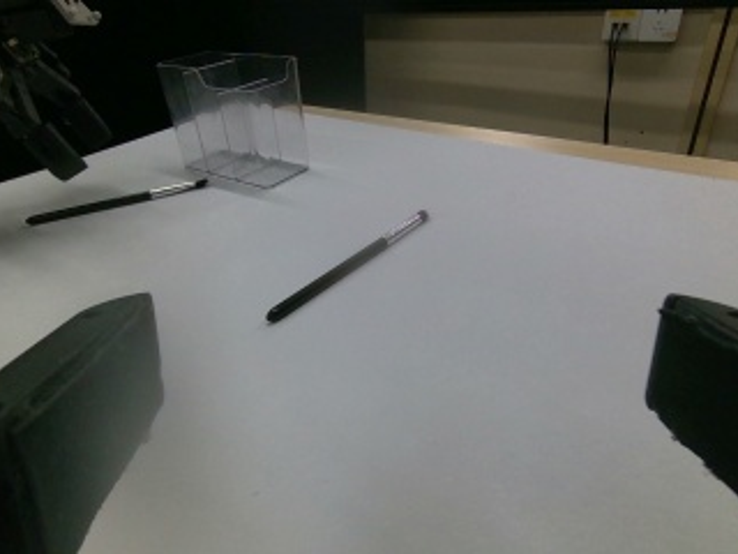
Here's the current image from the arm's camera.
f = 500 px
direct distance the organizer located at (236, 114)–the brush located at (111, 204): 0.137 m
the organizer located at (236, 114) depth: 0.414 m
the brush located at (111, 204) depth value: 0.432 m
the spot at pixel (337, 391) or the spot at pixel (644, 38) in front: the spot at pixel (337, 391)
